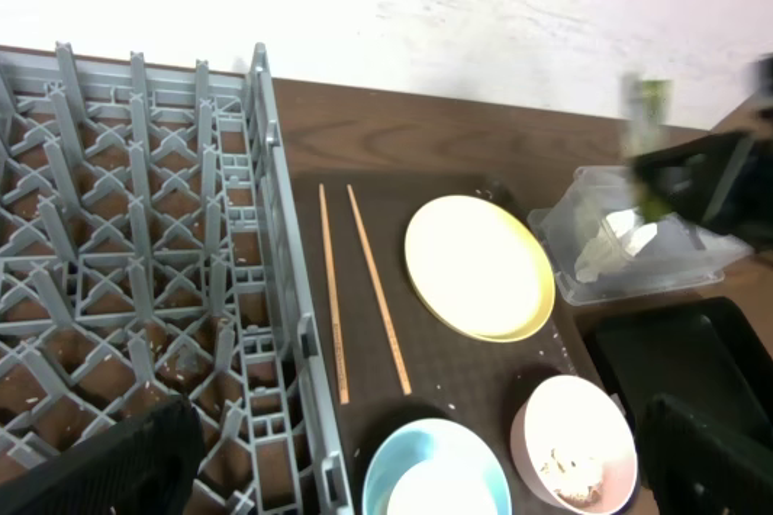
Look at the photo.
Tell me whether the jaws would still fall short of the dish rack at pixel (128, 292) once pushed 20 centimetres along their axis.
Yes

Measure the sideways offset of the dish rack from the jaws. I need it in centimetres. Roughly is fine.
Left: 23 centimetres

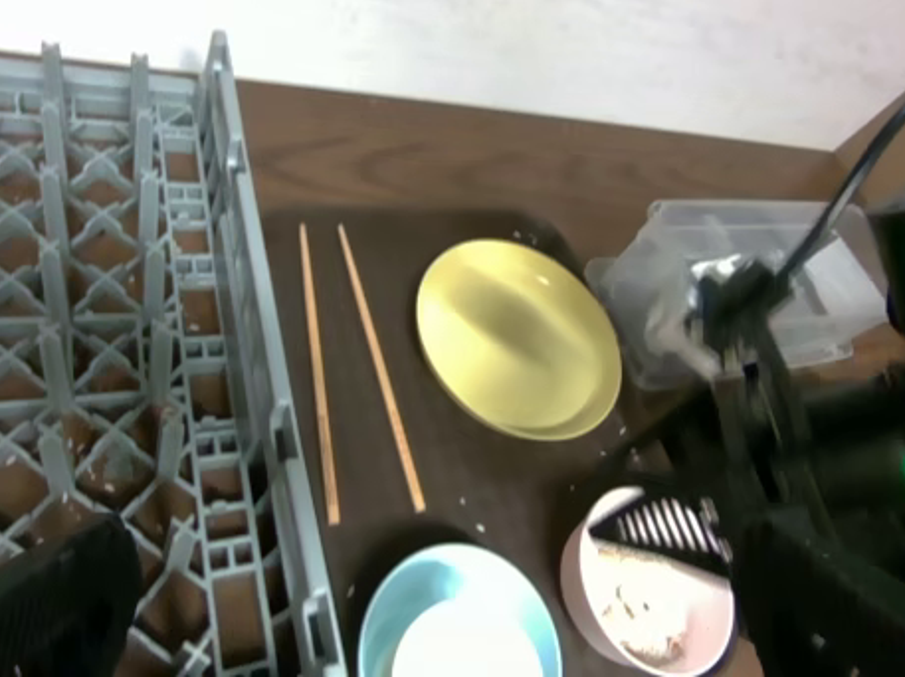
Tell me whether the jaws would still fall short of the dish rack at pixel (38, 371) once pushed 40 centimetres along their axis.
No

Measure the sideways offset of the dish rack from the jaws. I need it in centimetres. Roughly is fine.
Left: 23 centimetres

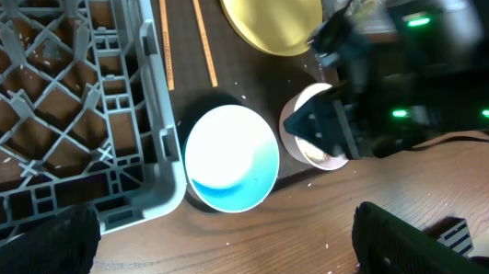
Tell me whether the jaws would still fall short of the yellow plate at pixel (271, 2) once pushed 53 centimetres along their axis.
No

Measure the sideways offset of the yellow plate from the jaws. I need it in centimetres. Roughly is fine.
Right: 8 centimetres

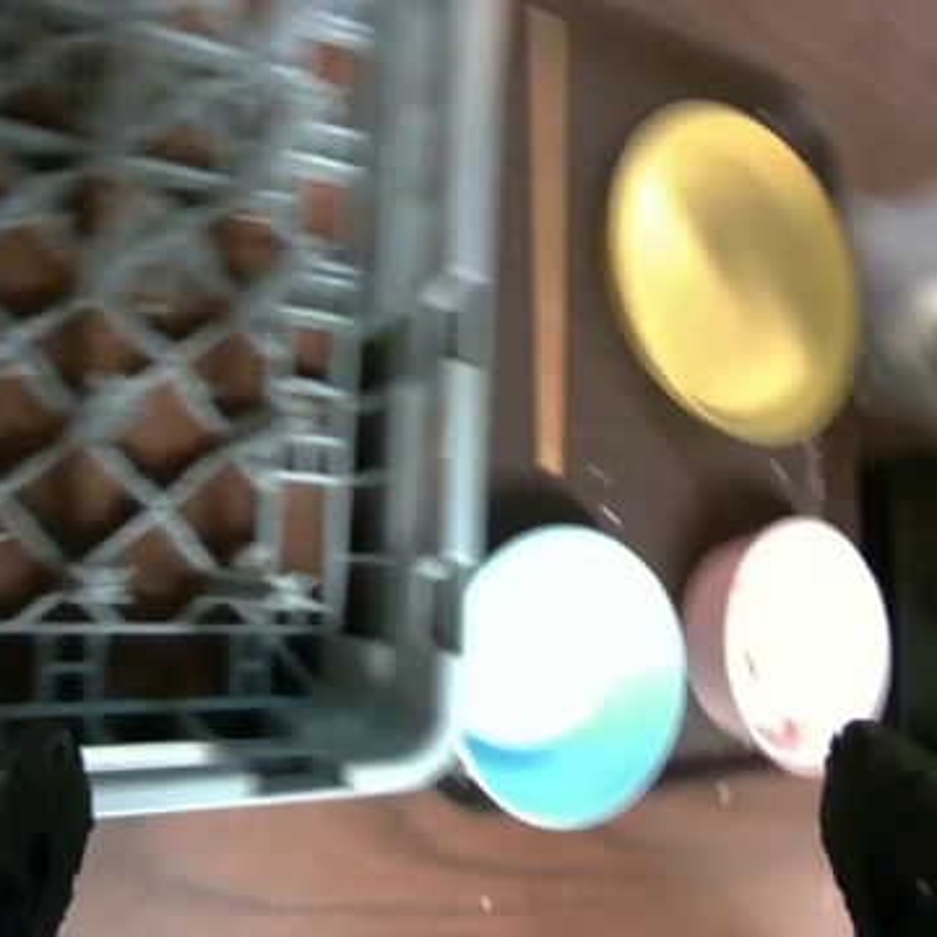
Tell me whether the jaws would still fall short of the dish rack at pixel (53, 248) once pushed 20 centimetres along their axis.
Yes

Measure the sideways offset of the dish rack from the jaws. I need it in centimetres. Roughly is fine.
Left: 14 centimetres

